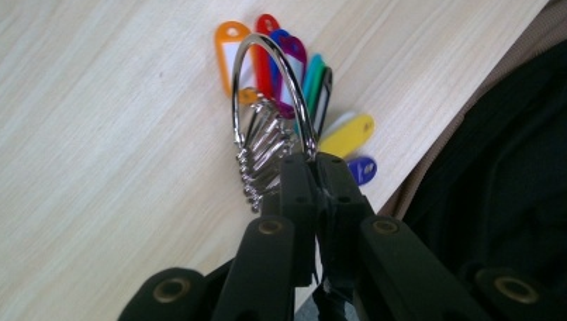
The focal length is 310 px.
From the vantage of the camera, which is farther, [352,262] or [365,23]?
[365,23]

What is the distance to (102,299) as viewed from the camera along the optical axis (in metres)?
0.18

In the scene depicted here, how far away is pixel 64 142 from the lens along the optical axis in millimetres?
164

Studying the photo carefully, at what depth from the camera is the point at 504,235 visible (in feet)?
0.86

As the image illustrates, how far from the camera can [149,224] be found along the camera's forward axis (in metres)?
0.18

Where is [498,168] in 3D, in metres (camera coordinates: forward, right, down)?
(0.259, 0.183, 0.007)

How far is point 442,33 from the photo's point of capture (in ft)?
0.66

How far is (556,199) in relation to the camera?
25.8cm

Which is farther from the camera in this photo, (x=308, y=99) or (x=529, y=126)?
(x=529, y=126)

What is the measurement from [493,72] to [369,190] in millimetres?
174

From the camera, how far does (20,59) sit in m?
0.15

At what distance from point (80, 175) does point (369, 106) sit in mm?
177

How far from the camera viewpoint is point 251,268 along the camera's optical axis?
5.9 cm

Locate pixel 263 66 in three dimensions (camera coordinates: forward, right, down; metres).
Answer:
(0.167, -0.011, -0.051)

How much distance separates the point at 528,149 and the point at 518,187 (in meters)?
0.03

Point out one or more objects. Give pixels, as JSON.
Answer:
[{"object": "large metal ring", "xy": [265, 80]}]

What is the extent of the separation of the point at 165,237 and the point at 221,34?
0.12 metres

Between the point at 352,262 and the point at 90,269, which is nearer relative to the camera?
the point at 352,262
